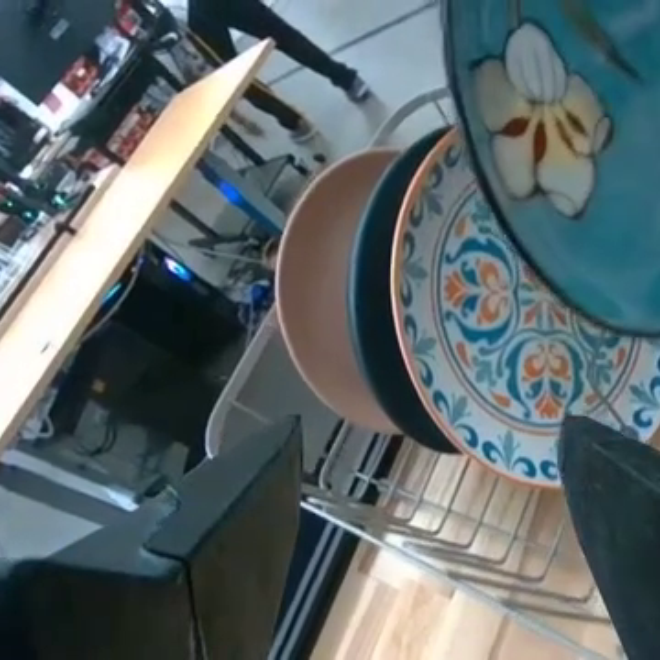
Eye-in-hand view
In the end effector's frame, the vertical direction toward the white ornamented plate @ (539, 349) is down.
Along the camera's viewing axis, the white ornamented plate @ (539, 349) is 320 mm out.
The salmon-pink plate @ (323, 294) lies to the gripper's left.
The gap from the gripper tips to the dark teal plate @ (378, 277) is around 192 mm.
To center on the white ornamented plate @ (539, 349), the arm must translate right.
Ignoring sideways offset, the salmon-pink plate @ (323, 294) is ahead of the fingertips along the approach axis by 259 mm.
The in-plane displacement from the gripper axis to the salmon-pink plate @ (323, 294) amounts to 46 mm left and 46 mm down.
